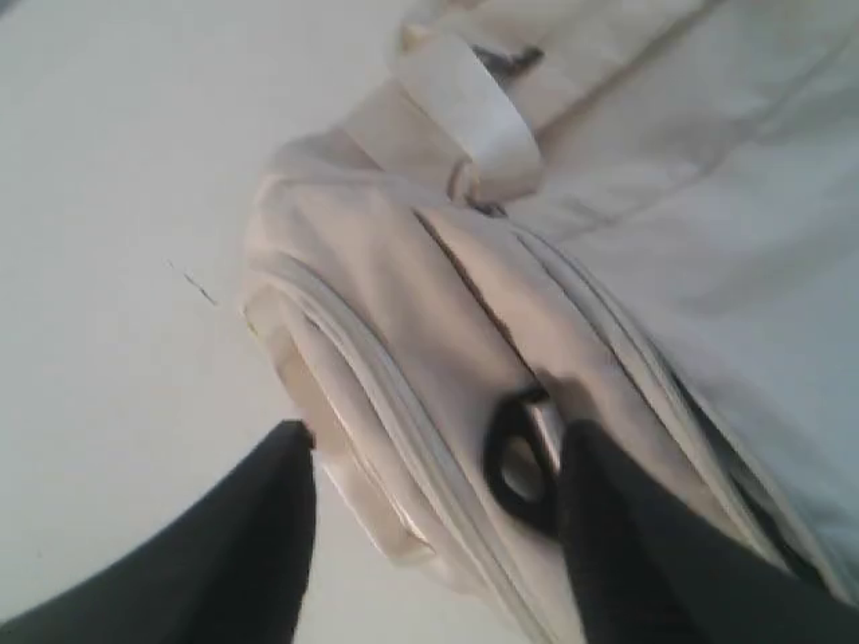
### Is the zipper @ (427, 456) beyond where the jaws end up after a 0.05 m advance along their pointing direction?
yes

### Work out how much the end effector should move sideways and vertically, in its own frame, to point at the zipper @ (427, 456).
left: 0.002 m, down: 0.046 m

